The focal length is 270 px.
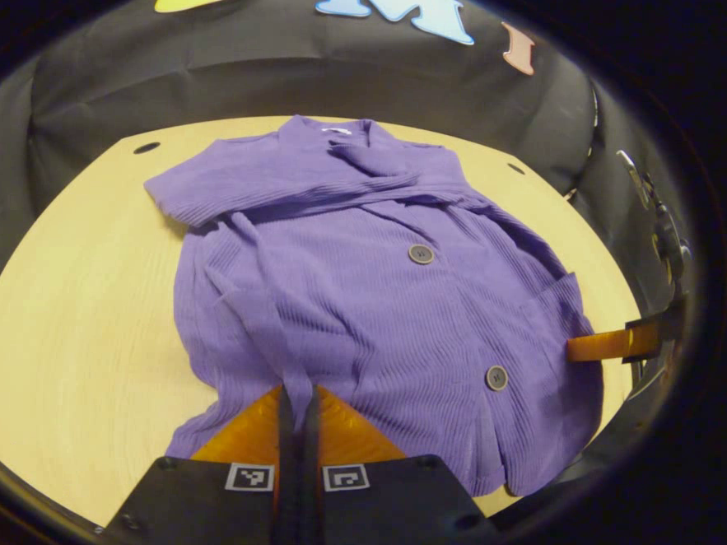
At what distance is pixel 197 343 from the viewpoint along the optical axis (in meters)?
0.145

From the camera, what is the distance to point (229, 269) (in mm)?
191

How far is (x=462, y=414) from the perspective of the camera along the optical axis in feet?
0.503

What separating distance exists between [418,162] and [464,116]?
0.456 meters

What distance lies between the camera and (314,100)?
19.90 inches

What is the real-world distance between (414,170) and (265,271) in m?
0.241

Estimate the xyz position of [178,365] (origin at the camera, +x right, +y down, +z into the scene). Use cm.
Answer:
(-12.3, 7.3, 13.6)

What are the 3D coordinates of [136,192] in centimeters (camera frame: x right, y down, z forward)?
(-30.1, -13.6, 24.6)

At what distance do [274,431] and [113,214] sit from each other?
344 millimetres

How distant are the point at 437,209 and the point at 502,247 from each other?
96mm

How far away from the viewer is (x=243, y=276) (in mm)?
190

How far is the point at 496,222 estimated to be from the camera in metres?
0.319

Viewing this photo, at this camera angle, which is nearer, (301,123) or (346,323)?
(346,323)

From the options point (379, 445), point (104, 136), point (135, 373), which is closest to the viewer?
point (379, 445)

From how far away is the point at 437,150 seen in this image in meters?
0.423

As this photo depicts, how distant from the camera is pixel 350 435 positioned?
0.092 meters

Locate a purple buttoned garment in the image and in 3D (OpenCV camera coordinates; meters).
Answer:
(365, 272), at (0.002, 0.000, 0.224)

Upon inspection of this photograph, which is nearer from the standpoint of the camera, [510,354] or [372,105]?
[510,354]
